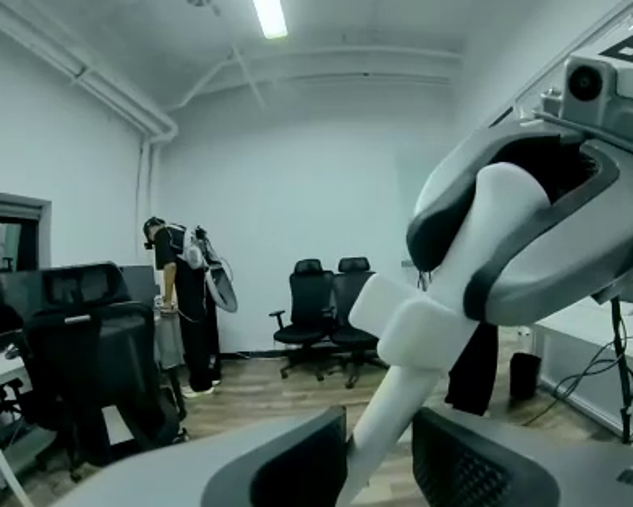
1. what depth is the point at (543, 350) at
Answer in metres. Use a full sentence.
The point at (543, 350) lies at roughly 1.28 m from the camera.
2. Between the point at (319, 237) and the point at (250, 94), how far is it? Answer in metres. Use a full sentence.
Taking depth into account, the point at (250, 94) and the point at (319, 237) are 2.09 m apart.
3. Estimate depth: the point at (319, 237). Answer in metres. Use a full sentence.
Along the camera's viewing axis, the point at (319, 237) is 2.82 m out.
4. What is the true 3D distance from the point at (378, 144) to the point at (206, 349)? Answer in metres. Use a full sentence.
As the crow flies, the point at (378, 144) to the point at (206, 349) is 2.83 m.
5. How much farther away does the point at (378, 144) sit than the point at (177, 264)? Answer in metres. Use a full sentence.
The difference in camera distance, the point at (378, 144) minus the point at (177, 264), is 0.68 m.
